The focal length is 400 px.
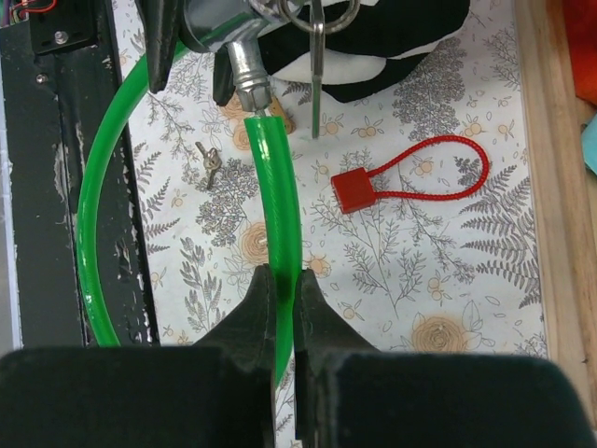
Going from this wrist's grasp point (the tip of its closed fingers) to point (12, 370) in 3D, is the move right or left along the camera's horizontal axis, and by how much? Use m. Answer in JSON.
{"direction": "left", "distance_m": 0.020}

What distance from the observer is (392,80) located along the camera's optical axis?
0.382 meters

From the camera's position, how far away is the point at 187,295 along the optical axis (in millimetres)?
360

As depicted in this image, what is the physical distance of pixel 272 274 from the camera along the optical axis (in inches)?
5.24

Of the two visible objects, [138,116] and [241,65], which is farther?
[138,116]

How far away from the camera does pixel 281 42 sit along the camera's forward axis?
363 mm

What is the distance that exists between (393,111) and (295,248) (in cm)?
29.2

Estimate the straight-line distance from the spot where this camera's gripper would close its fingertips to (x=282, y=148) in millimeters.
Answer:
50

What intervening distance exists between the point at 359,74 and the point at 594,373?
0.946 ft

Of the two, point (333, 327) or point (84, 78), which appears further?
point (84, 78)

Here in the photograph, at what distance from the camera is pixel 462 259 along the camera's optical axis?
0.349m

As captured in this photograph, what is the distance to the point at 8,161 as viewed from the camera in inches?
15.81

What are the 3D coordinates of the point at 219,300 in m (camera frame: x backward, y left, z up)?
(-0.357, 0.070, -0.068)

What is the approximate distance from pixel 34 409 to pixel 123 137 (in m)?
0.416

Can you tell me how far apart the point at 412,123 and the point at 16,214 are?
393 millimetres

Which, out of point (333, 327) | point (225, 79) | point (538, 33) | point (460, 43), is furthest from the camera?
point (460, 43)

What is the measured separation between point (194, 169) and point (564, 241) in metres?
0.318

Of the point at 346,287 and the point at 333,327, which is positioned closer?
the point at 333,327

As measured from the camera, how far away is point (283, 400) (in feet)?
0.297

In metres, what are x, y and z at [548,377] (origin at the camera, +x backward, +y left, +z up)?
(-0.033, -0.020, -0.013)

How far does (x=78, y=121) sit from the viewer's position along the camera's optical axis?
0.409 meters

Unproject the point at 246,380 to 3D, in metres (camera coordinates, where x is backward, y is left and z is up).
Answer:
(-0.044, 0.006, -0.017)

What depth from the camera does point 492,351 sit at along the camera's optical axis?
0.330 metres

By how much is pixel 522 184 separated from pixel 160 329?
0.346 meters

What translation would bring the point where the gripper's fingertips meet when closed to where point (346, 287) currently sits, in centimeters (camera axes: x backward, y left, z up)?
(-20.2, -4.5, -3.5)

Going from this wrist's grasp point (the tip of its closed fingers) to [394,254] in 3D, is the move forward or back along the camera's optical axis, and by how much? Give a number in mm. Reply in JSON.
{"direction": "forward", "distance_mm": 205}

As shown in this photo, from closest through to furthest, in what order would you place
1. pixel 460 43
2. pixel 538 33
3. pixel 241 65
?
pixel 241 65 → pixel 538 33 → pixel 460 43
